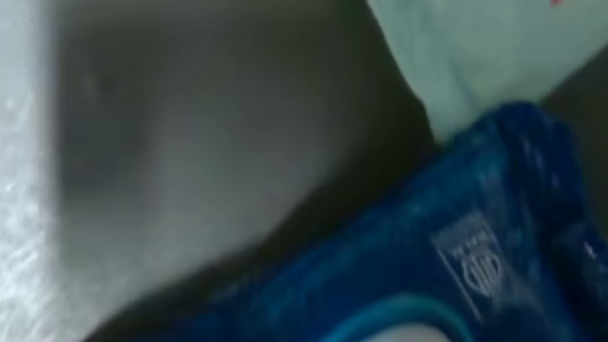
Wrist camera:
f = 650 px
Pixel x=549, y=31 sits 12.1 cm from the camera.
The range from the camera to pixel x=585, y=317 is 11.7 cm.
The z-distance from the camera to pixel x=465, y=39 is 12.1 cm.
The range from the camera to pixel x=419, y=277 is 11.0 cm.
